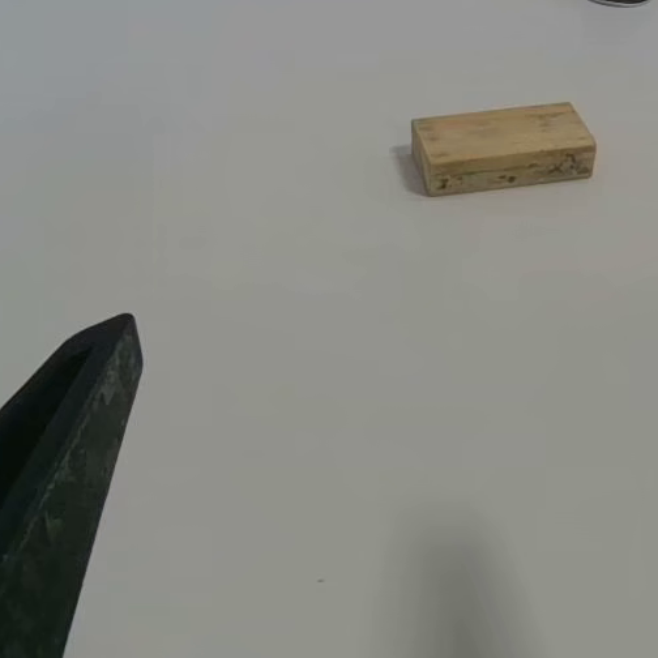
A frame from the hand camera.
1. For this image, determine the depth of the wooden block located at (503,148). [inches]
11.4 inches
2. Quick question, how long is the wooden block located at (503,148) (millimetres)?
62 millimetres
